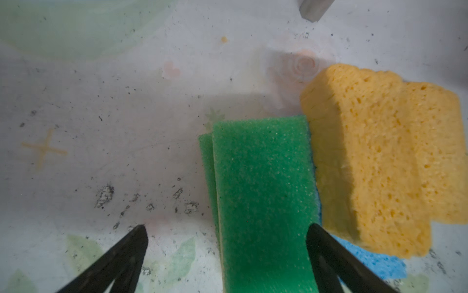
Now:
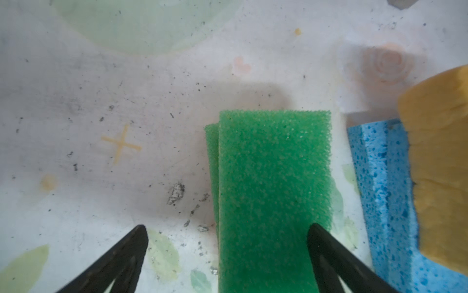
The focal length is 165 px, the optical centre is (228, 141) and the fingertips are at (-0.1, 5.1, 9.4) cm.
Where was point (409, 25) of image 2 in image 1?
[319, 34]
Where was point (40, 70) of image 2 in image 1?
out of view
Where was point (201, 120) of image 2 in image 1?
[131, 122]
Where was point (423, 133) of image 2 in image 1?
[315, 122]
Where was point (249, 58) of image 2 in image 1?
[179, 63]
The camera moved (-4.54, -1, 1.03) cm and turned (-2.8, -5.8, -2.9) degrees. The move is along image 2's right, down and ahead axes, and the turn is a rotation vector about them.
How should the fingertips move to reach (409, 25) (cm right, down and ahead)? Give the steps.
In image 1: (319, 34)
Lens distortion: small
Without the rotation = (319, 34) rotated by (2.8, 5.8, 2.9) degrees = (352, 20)
Shift in x = 352 - 409 = -57 px
Pixels from centre = 352 - 228 = 124 px
Depth = (focal length * move right - pixels from centre * move ahead) / shift = (165 * (-4.54) - 124 * 1.03) / (-57) = (-749.1 - 127.72) / (-57) = -876.82 / (-57) = 15.4 cm
Right of the camera ~ 17.0 cm
Down from the camera ~ -10.2 cm
Offset = (right, down, depth) - fingertips = (17.0, -10.2, 15.4) - (-0.1, 5.1, 9.4) = (17.1, -15.3, 6.0) cm
Between the fingers? no
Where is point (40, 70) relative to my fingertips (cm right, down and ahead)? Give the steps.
In image 1: out of view, so can't triangulate
Depth ~ 13.8 cm
Right of the camera ~ -15.8 cm
Down from the camera ~ -5.5 cm
Offset = (right, down, depth) - fingertips = (-15.8, -5.5, 13.8) - (-0.1, 5.1, 9.4) = (-15.7, -10.6, 4.4) cm
Between the fingers? no
